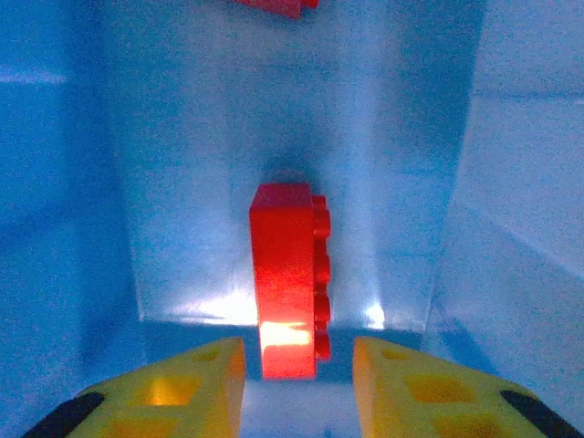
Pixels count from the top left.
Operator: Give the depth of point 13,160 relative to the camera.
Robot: Roughly 0.087 metres
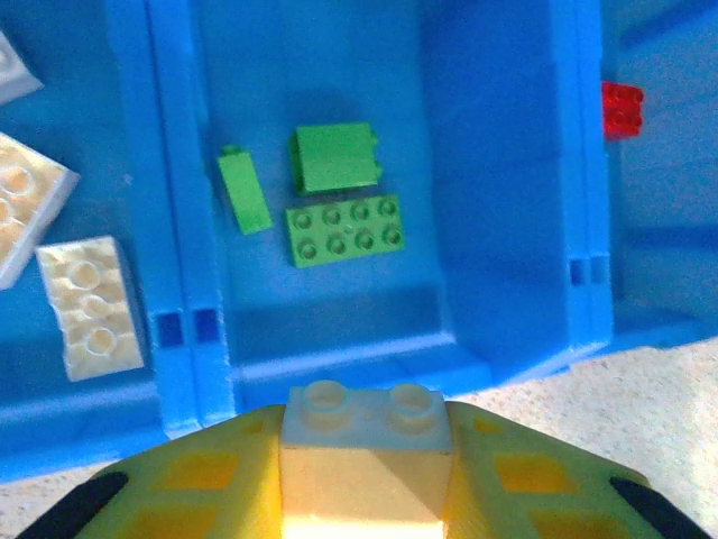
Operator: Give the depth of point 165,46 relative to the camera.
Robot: Roughly 0.127 metres
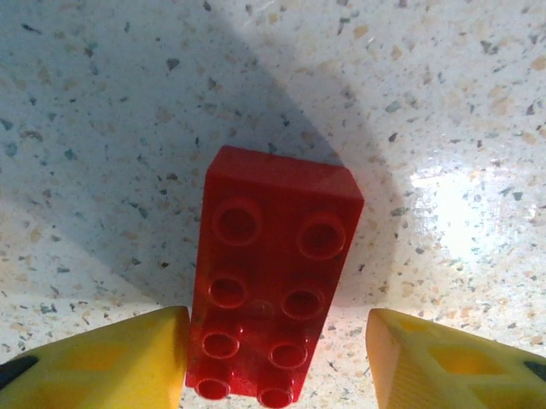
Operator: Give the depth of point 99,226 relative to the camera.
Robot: Roughly 0.091 metres
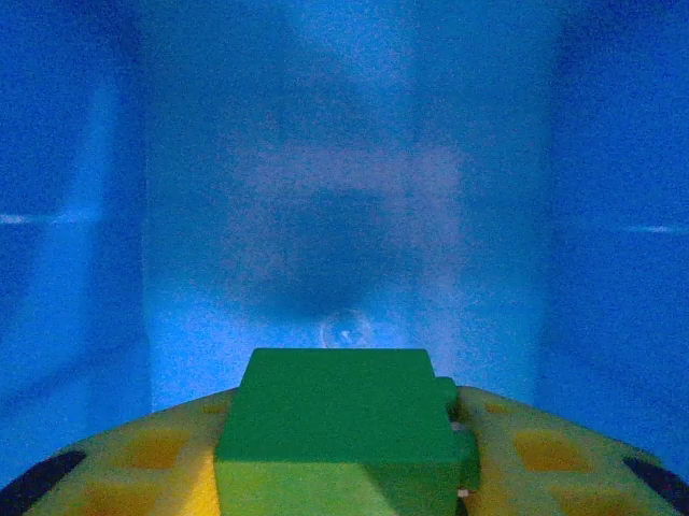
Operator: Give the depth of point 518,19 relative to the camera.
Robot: Roughly 0.127 metres
